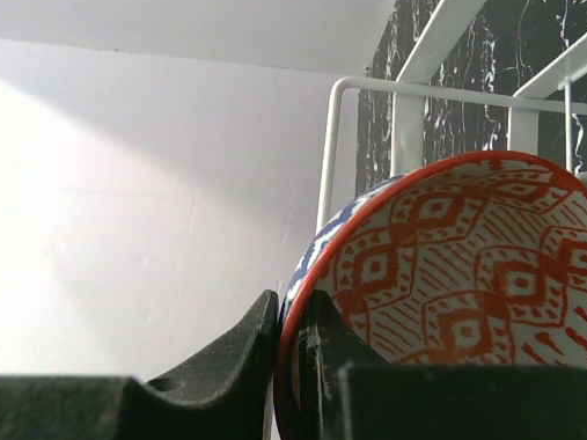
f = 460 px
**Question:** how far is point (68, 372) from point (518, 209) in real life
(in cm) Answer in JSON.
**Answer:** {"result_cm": 93.3}

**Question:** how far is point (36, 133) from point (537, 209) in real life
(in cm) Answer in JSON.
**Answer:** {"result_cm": 101.8}

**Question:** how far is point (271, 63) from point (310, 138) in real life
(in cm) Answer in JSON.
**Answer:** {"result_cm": 17.9}

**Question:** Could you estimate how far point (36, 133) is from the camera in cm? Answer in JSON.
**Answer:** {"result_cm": 95.4}

